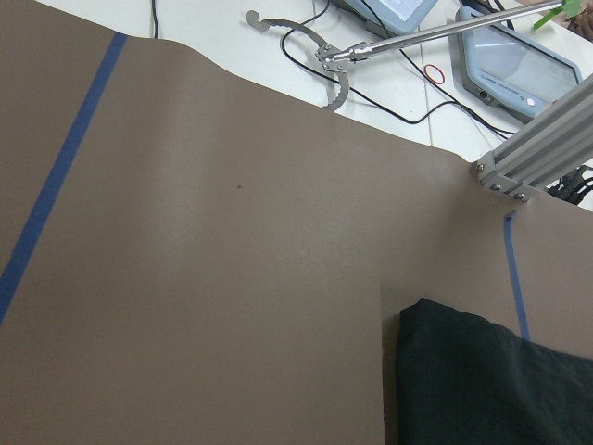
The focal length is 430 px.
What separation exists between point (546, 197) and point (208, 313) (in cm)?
41.4

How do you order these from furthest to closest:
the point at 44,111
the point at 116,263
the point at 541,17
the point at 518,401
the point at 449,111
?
the point at 541,17, the point at 449,111, the point at 518,401, the point at 44,111, the point at 116,263

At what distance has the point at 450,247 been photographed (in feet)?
1.307

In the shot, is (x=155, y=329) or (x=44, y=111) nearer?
(x=155, y=329)

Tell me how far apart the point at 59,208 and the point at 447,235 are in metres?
0.321

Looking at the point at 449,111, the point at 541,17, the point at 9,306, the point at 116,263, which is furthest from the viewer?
the point at 541,17

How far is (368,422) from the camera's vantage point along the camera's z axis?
0.292m

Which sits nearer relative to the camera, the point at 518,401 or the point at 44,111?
the point at 44,111

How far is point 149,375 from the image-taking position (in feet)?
0.828

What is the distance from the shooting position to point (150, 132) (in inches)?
12.88

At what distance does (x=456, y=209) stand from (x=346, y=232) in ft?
0.442

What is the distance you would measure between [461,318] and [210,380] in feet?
0.679

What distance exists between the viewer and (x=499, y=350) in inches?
13.54

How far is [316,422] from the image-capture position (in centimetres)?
27.8

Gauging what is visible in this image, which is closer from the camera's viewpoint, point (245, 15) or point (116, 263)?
point (116, 263)

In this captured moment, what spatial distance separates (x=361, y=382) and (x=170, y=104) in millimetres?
258

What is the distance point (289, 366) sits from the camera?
288 millimetres

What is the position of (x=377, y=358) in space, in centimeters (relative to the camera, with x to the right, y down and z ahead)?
(5.9, 9.8, 31.7)

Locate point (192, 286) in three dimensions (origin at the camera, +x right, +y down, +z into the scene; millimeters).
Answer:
(-69, 41, 286)

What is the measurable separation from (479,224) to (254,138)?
23.8 centimetres

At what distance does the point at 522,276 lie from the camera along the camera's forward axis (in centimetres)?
41.9

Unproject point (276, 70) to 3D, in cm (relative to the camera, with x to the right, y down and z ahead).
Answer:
(-2.7, -20.5, 57.3)

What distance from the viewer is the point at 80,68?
0.328 meters
